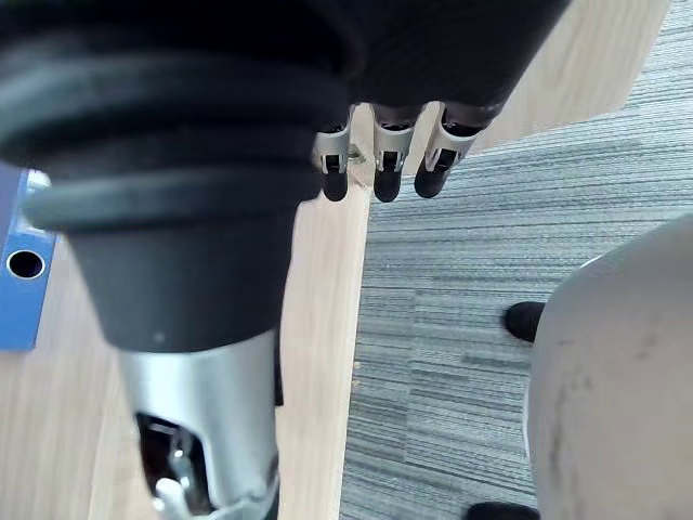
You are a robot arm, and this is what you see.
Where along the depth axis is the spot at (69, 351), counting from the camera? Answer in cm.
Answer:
29cm.
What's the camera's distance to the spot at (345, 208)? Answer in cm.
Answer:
64cm.
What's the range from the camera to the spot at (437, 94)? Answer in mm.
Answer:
81mm.
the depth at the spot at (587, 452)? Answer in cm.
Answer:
10cm.
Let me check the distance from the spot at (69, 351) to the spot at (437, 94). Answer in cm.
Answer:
35cm.
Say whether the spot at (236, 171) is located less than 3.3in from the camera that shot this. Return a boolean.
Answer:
True
